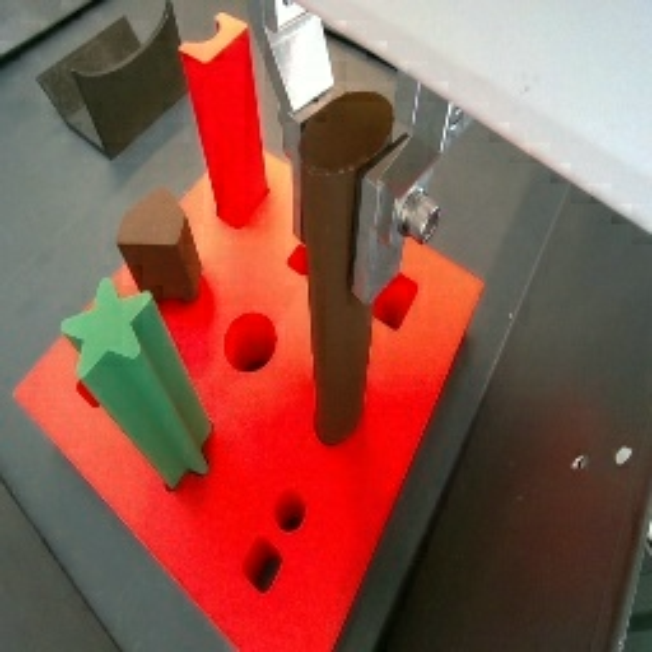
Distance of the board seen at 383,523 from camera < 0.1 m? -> nope
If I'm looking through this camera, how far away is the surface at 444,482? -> approximately 0.273 m
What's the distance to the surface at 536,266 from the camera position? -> approximately 0.350 m
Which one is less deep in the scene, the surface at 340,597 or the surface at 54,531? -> the surface at 340,597
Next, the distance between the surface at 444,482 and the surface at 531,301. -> approximately 0.136 m
